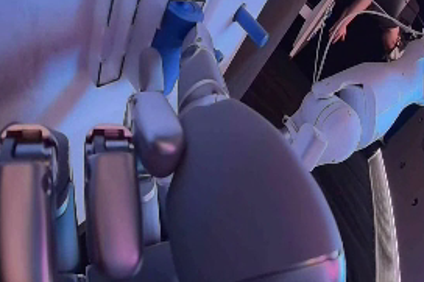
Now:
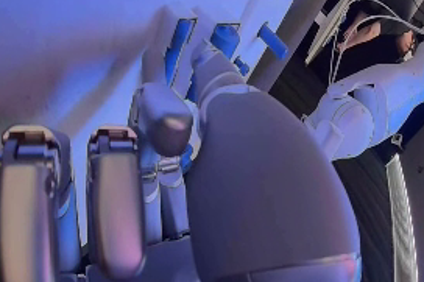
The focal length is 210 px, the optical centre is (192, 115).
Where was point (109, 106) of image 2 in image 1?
[45, 99]
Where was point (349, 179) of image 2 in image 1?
[330, 171]
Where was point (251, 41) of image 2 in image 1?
[226, 24]
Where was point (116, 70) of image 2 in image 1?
[46, 56]
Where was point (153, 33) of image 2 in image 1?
[92, 8]
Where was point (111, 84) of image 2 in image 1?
[43, 73]
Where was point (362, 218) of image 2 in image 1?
[344, 213]
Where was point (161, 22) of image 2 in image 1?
out of view
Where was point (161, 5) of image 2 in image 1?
out of view
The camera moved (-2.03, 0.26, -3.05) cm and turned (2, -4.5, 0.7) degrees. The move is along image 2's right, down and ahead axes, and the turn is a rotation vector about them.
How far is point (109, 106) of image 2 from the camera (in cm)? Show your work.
Same point in image 1: (45, 99)
Lens distortion: too large to triangulate
Depth ≈ 14.8 cm
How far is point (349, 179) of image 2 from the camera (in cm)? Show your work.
Same point in image 1: (330, 171)
Lens distortion: too large to triangulate
Depth ≈ 153.2 cm
